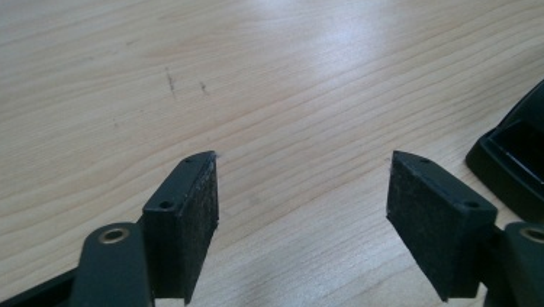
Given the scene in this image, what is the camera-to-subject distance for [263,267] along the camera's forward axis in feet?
0.471

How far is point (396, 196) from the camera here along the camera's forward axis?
9.9 cm

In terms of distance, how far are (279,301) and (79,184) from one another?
135 millimetres

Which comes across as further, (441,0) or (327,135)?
(441,0)

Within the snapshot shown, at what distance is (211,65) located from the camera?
0.787ft

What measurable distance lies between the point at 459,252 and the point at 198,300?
0.109 metres

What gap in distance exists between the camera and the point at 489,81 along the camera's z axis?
0.654ft

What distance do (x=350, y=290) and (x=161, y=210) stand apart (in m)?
0.098

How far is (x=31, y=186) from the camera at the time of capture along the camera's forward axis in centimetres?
18.8

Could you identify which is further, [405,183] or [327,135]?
[327,135]

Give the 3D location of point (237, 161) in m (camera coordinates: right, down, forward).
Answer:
(-0.020, 0.005, 0.182)

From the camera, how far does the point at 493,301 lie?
6.5 centimetres

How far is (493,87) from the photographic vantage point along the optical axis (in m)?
0.196

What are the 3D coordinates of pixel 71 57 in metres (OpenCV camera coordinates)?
(-0.172, -0.083, 0.269)

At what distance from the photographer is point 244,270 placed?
0.471 ft

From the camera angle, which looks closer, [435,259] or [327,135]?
[435,259]

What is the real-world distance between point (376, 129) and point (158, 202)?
0.477 feet

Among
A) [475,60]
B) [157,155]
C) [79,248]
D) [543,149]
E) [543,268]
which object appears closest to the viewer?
[543,268]

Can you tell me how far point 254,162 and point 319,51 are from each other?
11.0 cm

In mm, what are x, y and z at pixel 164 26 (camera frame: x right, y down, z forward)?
(-96, -114, 283)

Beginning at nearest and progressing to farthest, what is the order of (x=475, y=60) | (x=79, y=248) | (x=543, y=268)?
(x=543, y=268) → (x=79, y=248) → (x=475, y=60)

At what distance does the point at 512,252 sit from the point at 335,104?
14.9 centimetres

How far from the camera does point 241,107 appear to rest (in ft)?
0.684
